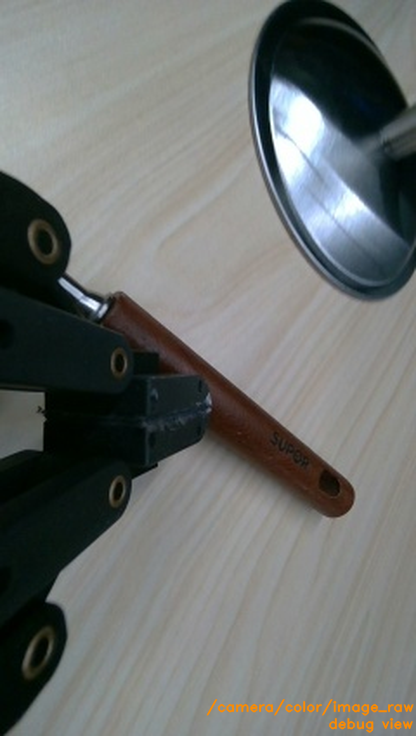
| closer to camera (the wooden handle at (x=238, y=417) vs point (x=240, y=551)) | The wooden handle at (x=238, y=417). |
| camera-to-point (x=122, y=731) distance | 11.2 cm. |
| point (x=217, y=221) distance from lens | 14.3 cm. |
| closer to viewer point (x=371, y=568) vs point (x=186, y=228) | Point (x=186, y=228). |
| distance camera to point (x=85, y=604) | 10.7 cm. |
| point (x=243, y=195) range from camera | 15.1 cm. |
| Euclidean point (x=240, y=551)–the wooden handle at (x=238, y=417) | 6.3 cm. |
